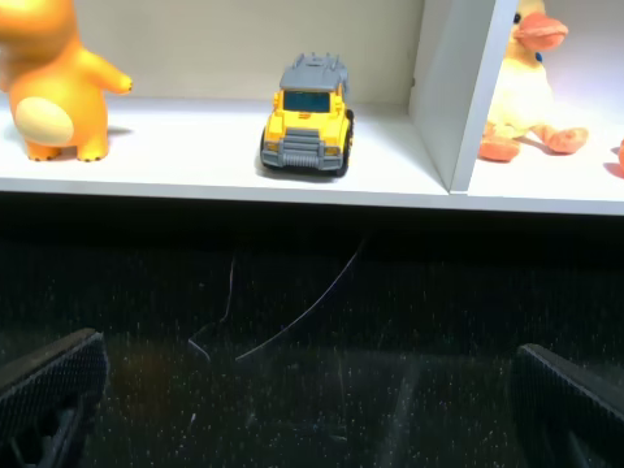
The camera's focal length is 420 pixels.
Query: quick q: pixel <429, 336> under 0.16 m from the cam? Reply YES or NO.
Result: NO.
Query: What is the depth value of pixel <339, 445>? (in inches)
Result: About 9.3 in.
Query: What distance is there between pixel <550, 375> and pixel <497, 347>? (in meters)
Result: About 0.237 m.
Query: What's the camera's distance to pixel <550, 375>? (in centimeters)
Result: About 8.6 cm.
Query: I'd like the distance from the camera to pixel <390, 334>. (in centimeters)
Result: About 30.9 cm.
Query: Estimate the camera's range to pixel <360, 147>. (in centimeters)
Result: About 35.9 cm.
